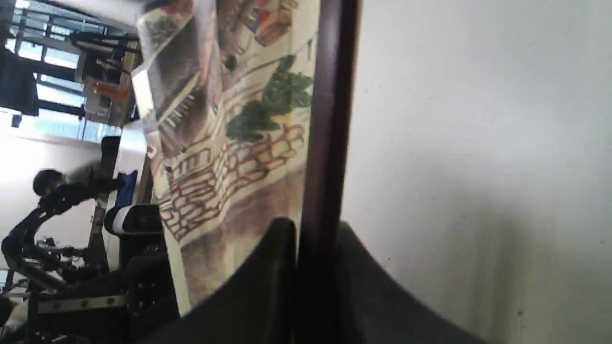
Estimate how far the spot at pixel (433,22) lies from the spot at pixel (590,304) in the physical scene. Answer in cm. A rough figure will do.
Looks like 20 cm.

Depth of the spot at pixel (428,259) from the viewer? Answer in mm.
It's 268 mm away.

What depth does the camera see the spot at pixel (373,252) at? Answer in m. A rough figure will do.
It's 0.32 m away.

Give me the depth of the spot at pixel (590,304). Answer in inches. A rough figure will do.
Estimated at 7 in.

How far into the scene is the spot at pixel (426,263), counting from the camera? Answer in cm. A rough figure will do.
Its depth is about 27 cm.

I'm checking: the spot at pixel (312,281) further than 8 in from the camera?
No

